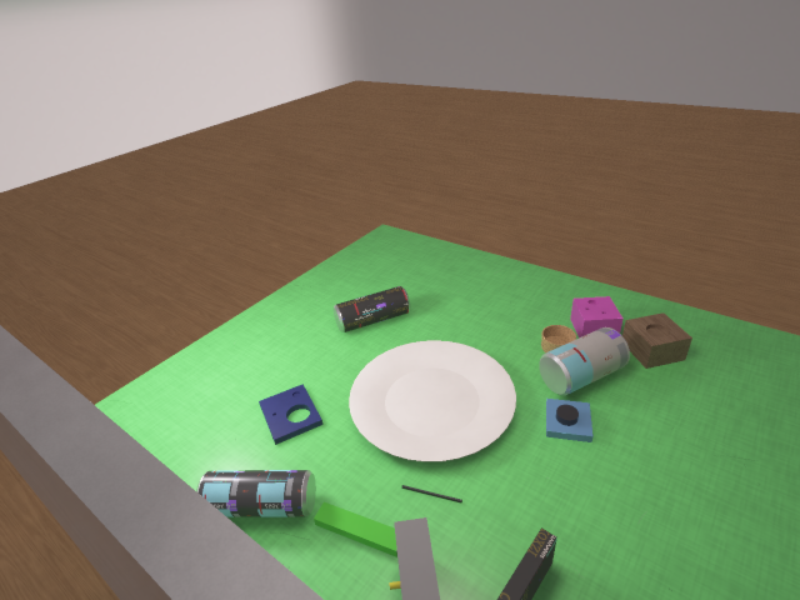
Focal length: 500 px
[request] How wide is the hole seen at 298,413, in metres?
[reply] 0.036
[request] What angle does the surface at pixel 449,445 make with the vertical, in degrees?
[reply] 73
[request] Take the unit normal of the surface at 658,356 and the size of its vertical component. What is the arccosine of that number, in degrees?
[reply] 90
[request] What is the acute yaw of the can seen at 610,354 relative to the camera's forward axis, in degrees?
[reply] 65
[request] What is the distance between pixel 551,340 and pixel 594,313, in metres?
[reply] 0.082
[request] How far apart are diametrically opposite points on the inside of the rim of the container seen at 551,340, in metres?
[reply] 0.050
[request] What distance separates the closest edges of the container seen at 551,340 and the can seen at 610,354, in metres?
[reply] 0.013
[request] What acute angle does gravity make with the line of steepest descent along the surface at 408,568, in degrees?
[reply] 90
